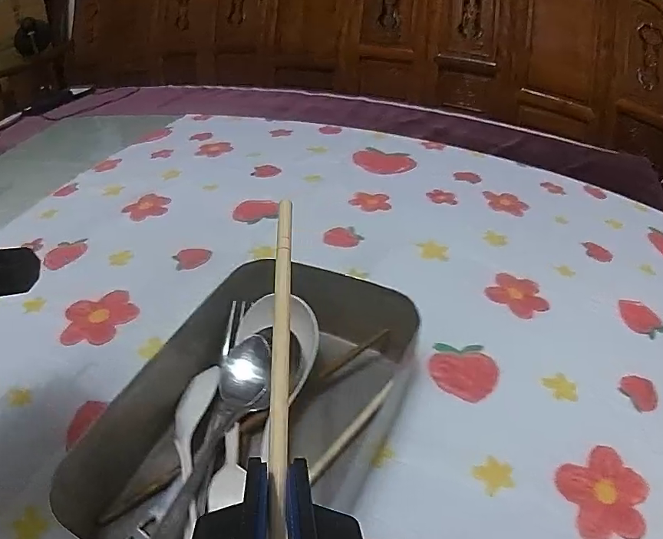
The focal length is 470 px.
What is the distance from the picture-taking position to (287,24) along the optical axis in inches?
51.49

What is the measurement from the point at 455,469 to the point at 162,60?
1668mm

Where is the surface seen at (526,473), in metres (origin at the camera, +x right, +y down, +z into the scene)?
(0.118, 0.113, 0.242)

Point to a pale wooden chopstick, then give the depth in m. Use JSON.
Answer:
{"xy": [279, 363], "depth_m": 0.139}

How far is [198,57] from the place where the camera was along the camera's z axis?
145.0 centimetres

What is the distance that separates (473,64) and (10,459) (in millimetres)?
1282

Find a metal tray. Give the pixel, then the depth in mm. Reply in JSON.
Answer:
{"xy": [360, 294], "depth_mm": 296}

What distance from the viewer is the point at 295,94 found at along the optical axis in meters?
1.294

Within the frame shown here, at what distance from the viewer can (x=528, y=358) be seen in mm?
318

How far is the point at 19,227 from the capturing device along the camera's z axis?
48.4cm

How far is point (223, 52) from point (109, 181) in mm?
1036

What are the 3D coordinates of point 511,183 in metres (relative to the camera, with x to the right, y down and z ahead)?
(0.225, -0.113, 0.560)

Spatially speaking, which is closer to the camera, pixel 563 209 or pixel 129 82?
pixel 563 209

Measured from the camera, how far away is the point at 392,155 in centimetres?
60.7

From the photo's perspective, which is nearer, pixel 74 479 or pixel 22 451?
pixel 74 479

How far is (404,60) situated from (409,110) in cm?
18.1

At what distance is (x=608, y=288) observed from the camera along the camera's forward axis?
393 mm

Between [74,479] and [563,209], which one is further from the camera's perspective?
[563,209]

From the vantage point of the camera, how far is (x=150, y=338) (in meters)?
0.326
